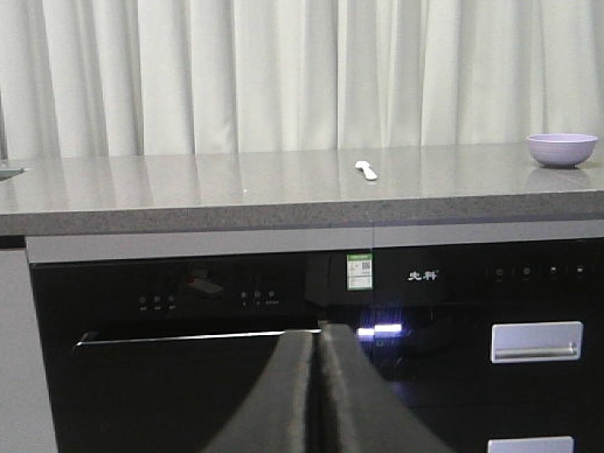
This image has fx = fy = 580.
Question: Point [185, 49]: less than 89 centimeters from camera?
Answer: no

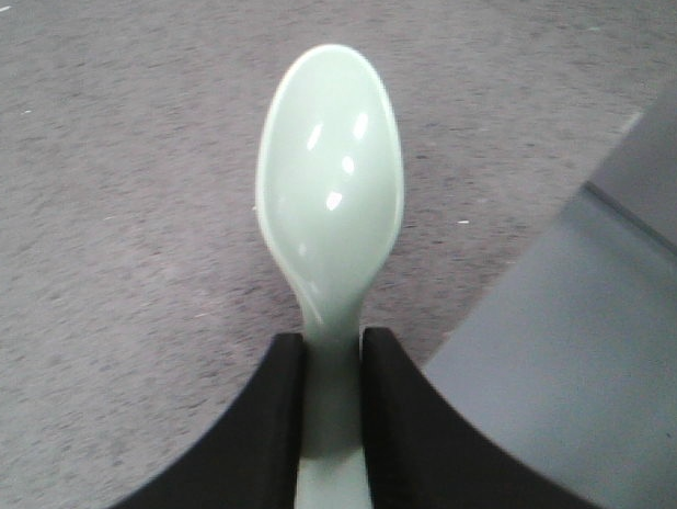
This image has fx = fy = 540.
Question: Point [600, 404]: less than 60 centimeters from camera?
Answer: no

